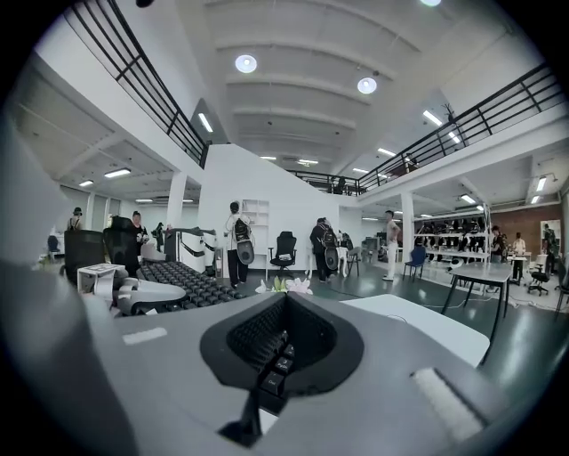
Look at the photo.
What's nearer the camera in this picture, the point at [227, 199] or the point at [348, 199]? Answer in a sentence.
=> Looking at the point at [227, 199] and the point at [348, 199], what sits nearer the lens is the point at [227, 199].
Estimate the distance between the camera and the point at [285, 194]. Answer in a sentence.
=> Along the camera's viewing axis, the point at [285, 194] is 3.37 metres out.
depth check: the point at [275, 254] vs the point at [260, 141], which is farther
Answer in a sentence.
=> Depth comparison of the point at [275, 254] and the point at [260, 141]: the farther is the point at [260, 141].
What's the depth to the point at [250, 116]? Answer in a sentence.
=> The camera is separated from the point at [250, 116] by 4.45 metres.
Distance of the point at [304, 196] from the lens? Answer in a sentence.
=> The range from the camera to the point at [304, 196] is 3.45 metres.
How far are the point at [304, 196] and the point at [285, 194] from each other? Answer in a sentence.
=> Measured in 3D, the distance from the point at [304, 196] to the point at [285, 194] is 0.50 metres.
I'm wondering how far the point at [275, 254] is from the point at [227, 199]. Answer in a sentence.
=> The estimated distance from the point at [275, 254] to the point at [227, 199] is 1.83 metres.
